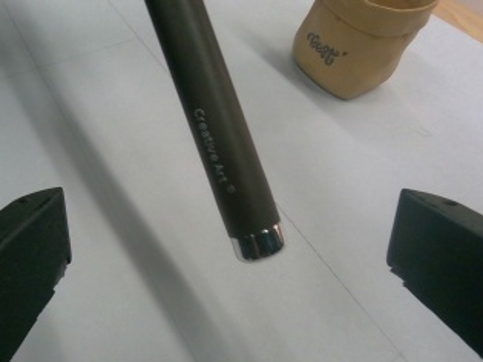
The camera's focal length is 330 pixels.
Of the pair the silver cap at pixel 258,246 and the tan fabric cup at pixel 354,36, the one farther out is the tan fabric cup.
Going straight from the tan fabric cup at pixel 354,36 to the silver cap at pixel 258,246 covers 8 in.
